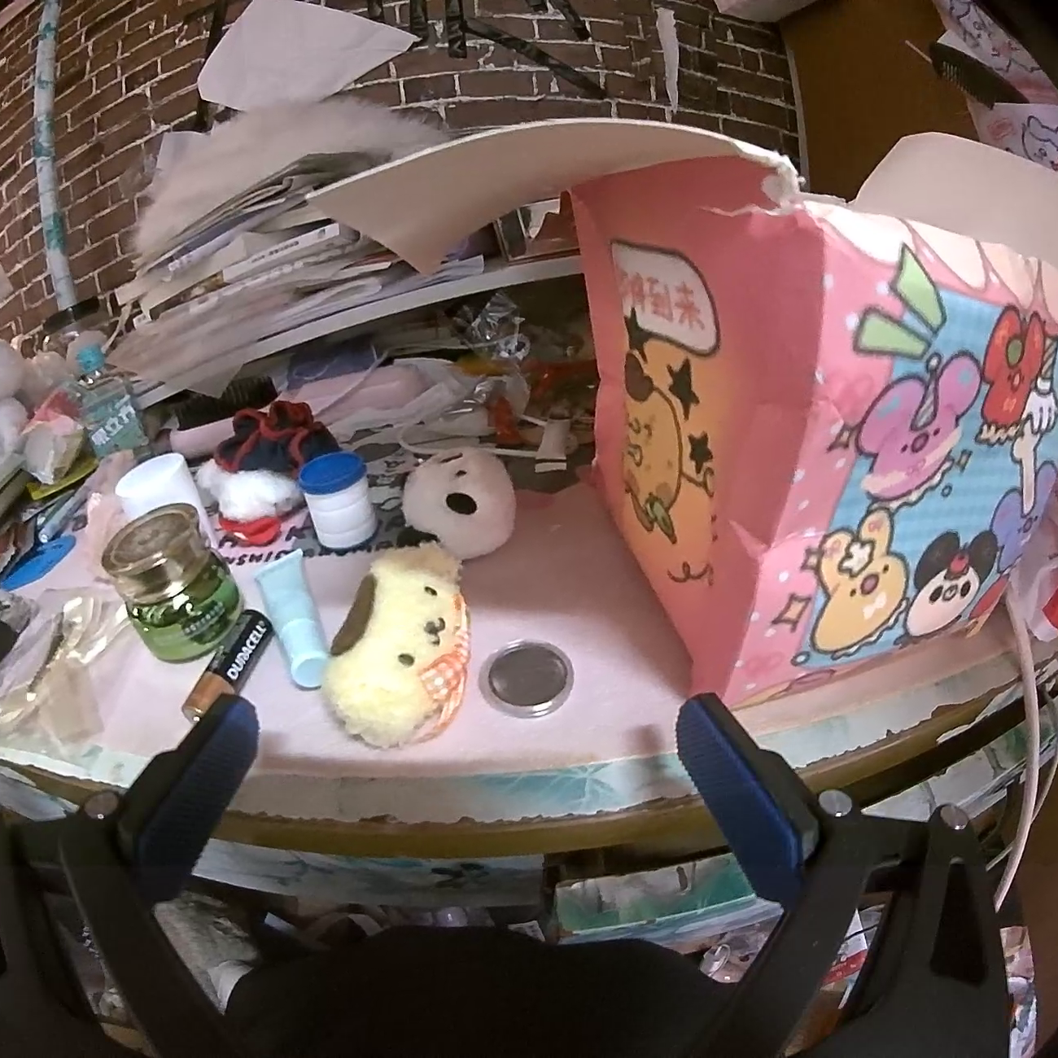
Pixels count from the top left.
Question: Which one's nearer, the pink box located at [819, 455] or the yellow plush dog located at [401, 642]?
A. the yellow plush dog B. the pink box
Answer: B

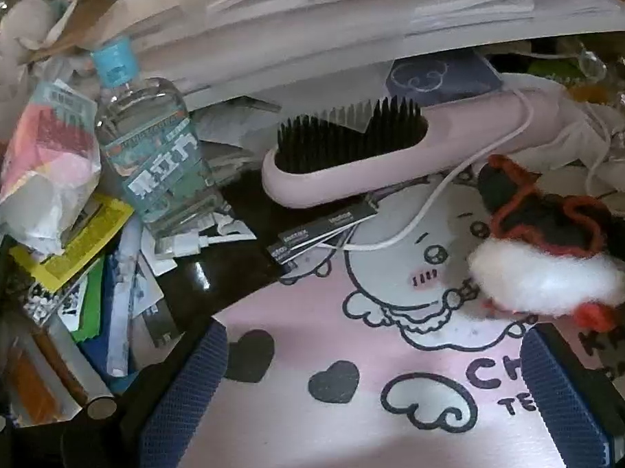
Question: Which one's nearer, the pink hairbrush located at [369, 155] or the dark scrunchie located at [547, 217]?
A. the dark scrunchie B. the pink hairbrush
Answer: A

